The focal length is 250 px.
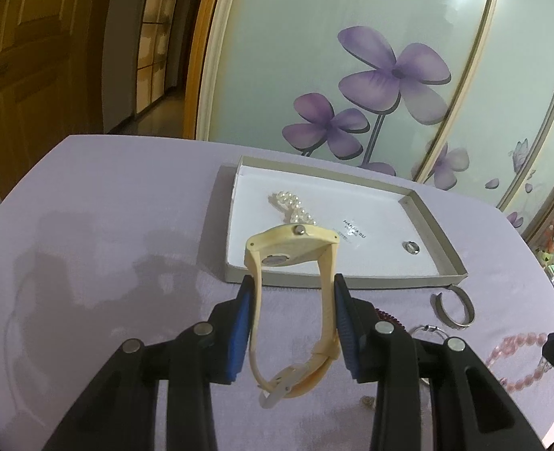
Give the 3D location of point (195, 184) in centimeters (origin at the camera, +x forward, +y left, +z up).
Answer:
(30.6, 10.7, 5.3)

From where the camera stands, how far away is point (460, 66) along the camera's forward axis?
1.731 ft

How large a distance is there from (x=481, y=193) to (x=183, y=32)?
145.95 inches

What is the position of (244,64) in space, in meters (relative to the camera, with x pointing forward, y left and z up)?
(0.575, 0.096, 0.441)

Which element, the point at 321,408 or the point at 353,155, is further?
the point at 353,155

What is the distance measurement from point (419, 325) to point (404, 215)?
0.201m

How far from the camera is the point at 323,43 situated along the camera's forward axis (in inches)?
21.01

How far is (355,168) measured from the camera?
0.443m

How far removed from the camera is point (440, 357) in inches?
2.28

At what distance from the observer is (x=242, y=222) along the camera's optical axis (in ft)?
0.886

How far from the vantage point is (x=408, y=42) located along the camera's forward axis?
1.663ft

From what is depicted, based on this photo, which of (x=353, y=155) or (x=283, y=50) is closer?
(x=283, y=50)

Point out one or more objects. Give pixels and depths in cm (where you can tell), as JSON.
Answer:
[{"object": "pearl bracelet", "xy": [291, 204]}, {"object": "silver ring", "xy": [411, 247]}, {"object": "grey tray", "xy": [435, 224], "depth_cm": 31.6}, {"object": "cream wristwatch", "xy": [291, 248], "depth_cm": 11.7}]

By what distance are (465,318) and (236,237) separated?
29.4cm

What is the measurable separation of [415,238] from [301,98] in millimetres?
530

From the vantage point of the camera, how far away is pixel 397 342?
64mm

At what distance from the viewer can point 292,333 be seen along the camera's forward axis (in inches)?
7.43

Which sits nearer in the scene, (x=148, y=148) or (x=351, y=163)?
(x=148, y=148)
